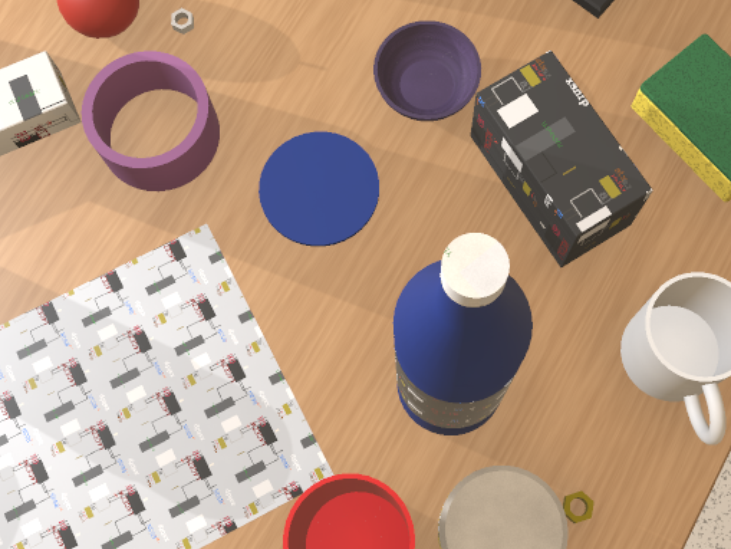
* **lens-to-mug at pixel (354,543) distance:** 72.5 centimetres
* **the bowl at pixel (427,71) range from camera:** 81.8 centimetres
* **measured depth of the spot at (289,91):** 82.2 centimetres
